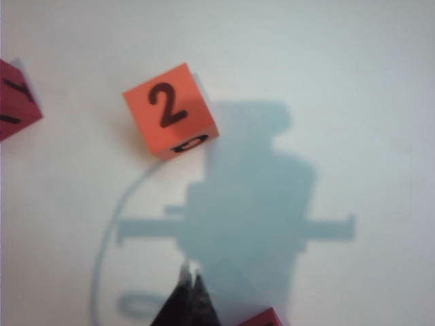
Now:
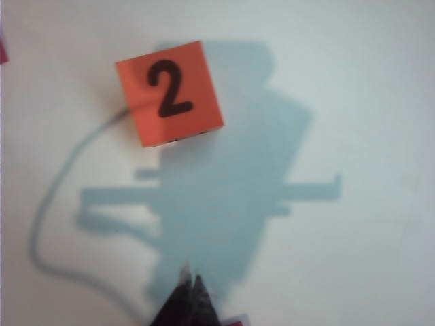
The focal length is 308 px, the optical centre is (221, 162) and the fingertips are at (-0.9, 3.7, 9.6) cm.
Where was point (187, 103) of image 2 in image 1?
[182, 112]
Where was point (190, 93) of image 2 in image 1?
[183, 104]
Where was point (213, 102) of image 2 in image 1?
[202, 107]
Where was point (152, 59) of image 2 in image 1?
[150, 84]
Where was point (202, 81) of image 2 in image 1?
[191, 93]
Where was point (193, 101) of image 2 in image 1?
[187, 109]
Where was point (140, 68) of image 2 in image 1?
[142, 93]
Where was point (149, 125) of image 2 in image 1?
[155, 135]
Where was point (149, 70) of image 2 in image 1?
[149, 93]
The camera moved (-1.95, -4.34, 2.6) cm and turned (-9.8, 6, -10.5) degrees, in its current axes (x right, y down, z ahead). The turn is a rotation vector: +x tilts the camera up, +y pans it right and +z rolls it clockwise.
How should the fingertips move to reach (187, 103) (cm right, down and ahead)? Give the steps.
Match in image 1: (182, 112)
Lens distortion: small
With the camera's turn undone = (182, 112) rotated by (9.8, -6, 10.5) degrees = (162, 45)
Parallax in y = 45 - 103 = -58 px
Pixels from centre = 45 - 162 = -117 px
Depth = (focal length * move down - pixels from centre * move ahead) / parallax = (308 * (-4.34) - (-117) * 2.6) / (-58) = (-1336.72 - (-304.2)) / (-58) = -1032.52 / (-58) = 17.8 cm
Right of the camera = (x - centre x) * depth / focal length = (187 - 221) * 17.8 / 308 = -2.0 cm
Down from the camera = (y - centre y) * depth / focal length = (103 - 162) * 17.8 / 308 = -3.4 cm
From the fingertips = (right, down, depth) - fingertips = (-2.0, -3.4, 17.8) - (-0.9, 3.7, 9.6) = (-1.1, -7.1, 8.2) cm
Between the fingers? no
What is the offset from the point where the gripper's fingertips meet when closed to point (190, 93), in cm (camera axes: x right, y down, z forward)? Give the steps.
Match in image 1: (183, 104)
Lens distortion: small
With the camera's turn undone = (183, 104) rotated by (9.8, -6, 10.5) degrees = (164, 36)
Parallax in y = 36 - 93 = -57 px
Pixels from centre = 36 - 162 = -126 px
Depth = (focal length * move down - pixels from centre * move ahead) / parallax = (308 * (-4.34) - (-126) * 2.6) / (-57) = (-1336.72 - (-327.6)) / (-57) = -1009.12 / (-57) = 17.7 cm
Right of the camera = (x - centre x) * depth / focal length = (190 - 221) * 17.7 / 308 = -1.8 cm
Down from the camera = (y - centre y) * depth / focal length = (93 - 162) * 17.7 / 308 = -4.0 cm
From the fingertips = (right, down, depth) - fingertips = (-1.8, -4.0, 17.7) - (-0.9, 3.7, 9.6) = (-0.9, -7.7, 8.1) cm
Between the fingers? no
